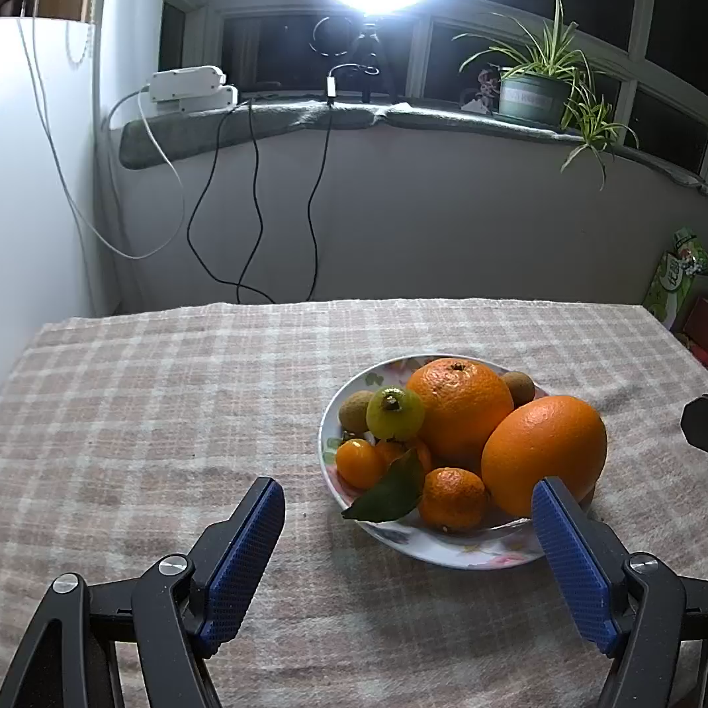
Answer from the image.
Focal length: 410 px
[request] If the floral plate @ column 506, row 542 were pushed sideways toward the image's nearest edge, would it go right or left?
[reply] right
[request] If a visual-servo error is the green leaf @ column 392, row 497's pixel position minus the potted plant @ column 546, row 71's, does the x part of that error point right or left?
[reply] left
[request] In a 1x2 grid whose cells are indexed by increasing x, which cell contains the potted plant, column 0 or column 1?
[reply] column 1
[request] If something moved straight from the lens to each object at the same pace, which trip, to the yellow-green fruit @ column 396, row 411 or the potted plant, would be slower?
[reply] the potted plant
